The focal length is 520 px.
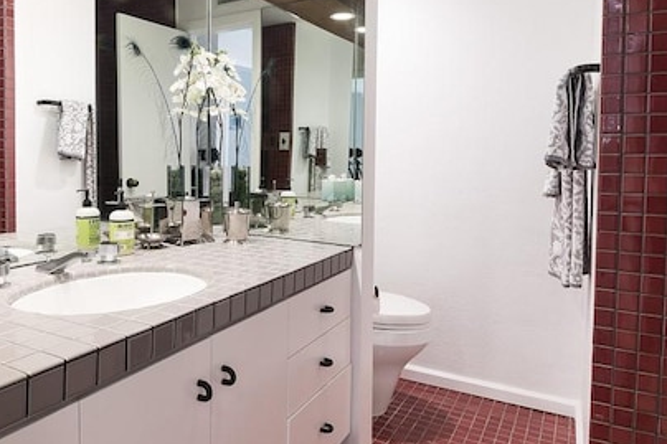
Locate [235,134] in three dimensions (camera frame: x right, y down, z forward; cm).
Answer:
(-41, -36, 209)

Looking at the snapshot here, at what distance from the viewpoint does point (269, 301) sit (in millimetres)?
1384

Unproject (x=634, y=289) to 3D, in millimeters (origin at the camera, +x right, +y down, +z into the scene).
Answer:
(762, 166, 1403)

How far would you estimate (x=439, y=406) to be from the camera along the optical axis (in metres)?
2.64

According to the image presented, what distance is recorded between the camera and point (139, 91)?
1711 mm

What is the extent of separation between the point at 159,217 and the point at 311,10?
3.42 ft

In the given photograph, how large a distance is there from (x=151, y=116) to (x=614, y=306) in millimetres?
1542

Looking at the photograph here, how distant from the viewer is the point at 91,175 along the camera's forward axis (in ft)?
5.14

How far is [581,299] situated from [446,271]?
66 cm

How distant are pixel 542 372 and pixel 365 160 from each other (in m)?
1.44

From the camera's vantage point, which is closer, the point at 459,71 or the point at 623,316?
the point at 623,316

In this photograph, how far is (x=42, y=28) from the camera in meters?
1.32

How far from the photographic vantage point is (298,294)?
5.06 ft

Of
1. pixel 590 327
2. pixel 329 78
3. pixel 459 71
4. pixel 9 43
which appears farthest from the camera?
pixel 459 71

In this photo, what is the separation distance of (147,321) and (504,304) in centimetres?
206

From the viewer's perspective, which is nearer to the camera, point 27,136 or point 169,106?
point 27,136

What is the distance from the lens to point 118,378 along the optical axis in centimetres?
91

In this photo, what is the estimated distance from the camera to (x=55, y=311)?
4.23 feet

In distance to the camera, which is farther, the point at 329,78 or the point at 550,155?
the point at 329,78

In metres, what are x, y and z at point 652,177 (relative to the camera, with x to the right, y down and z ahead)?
(0.79, -0.12, 1.35)

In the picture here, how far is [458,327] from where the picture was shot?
2.78m

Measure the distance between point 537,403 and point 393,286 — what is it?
858 mm

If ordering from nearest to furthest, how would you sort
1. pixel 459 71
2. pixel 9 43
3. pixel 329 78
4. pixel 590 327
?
1. pixel 9 43
2. pixel 590 327
3. pixel 329 78
4. pixel 459 71
